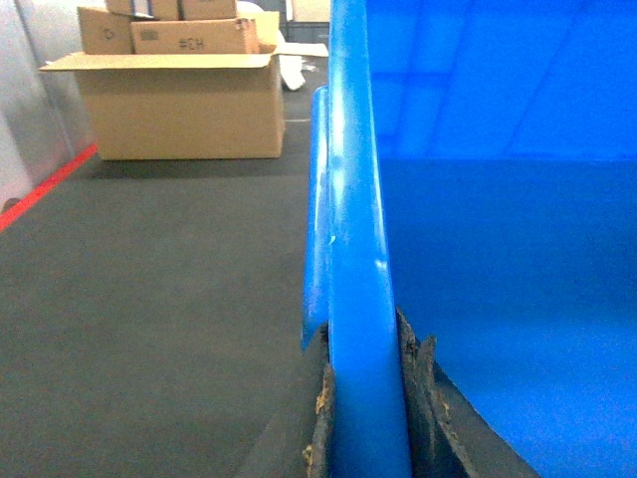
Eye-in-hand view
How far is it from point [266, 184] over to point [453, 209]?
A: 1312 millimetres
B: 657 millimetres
B

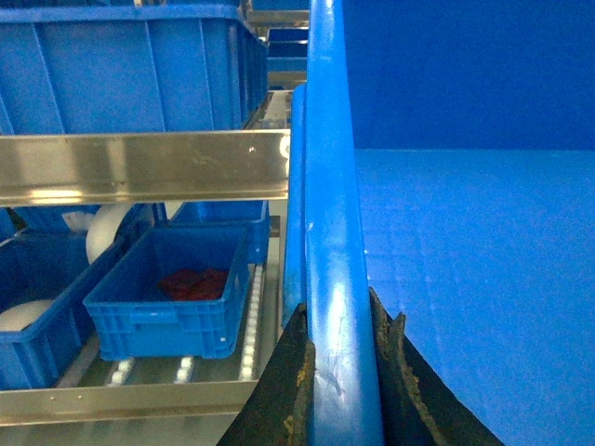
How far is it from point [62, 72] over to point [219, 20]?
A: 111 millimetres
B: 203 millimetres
B

